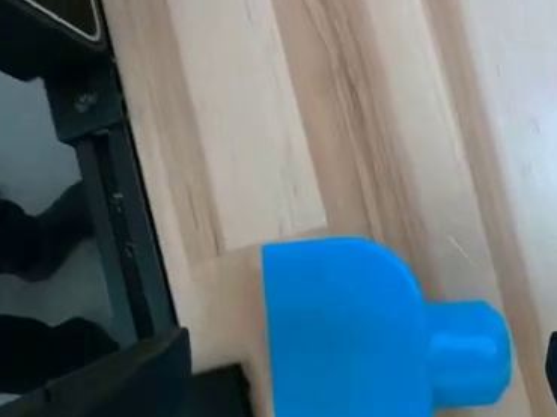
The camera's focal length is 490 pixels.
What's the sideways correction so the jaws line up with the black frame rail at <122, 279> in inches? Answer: 3.0 inches to the left
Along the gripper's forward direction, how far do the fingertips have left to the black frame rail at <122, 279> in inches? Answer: 2.1 inches
